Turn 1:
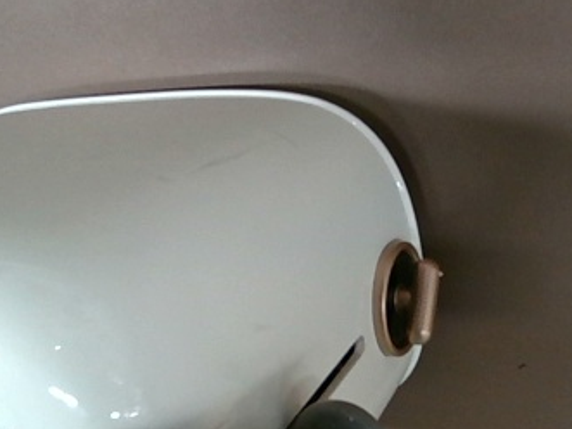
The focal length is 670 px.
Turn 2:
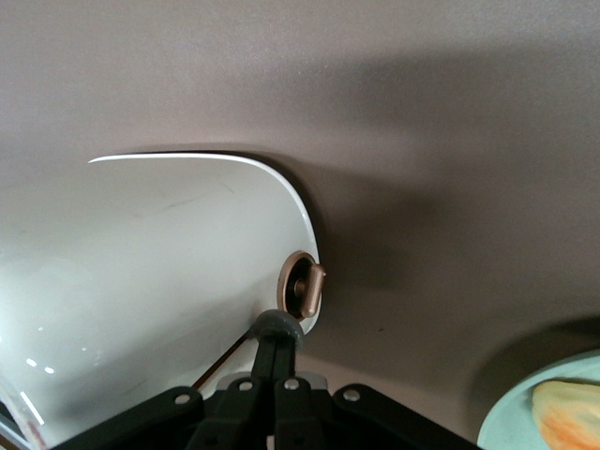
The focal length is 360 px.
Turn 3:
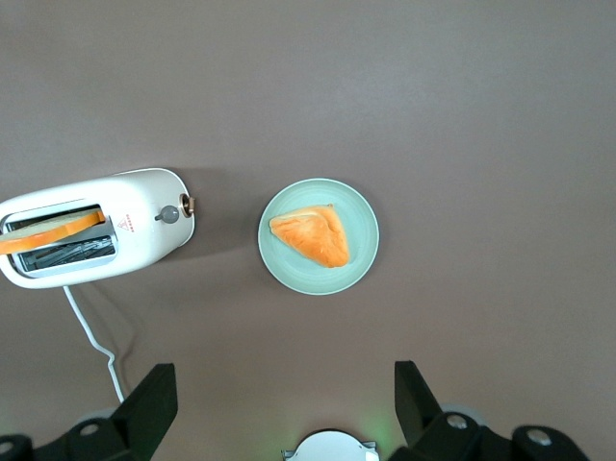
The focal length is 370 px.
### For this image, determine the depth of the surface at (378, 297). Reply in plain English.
About 65.9 centimeters from the camera.

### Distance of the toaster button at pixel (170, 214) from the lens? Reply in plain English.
Its depth is about 48.9 centimeters.

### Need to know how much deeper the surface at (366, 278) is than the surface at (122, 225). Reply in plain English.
My estimate is 18.1 centimeters.

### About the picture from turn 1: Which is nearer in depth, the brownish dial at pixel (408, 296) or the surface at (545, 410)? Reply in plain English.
the brownish dial at pixel (408, 296)

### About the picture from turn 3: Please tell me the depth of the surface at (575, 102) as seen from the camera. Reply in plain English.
It's roughly 58.5 centimeters from the lens.

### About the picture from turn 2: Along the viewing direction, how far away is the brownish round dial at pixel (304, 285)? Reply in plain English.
Roughly 19.9 centimeters from the viewpoint.

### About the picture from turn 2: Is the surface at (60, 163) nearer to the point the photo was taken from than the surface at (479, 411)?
No.

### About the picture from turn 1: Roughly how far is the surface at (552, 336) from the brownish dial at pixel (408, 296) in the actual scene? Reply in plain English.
~6.9 centimeters

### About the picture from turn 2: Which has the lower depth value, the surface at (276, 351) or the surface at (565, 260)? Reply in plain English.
The surface at (276, 351).

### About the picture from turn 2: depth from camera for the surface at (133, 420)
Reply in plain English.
Estimated at 9.3 centimeters.

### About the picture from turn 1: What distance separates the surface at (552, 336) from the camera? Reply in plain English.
Roughly 24.6 centimeters.

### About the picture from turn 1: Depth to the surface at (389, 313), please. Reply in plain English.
It's about 21.6 centimeters away.

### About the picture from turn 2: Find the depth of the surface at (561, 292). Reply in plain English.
It's roughly 17.4 centimeters from the lens.

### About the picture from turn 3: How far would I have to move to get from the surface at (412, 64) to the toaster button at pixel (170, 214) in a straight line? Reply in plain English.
42.7 centimeters or so.

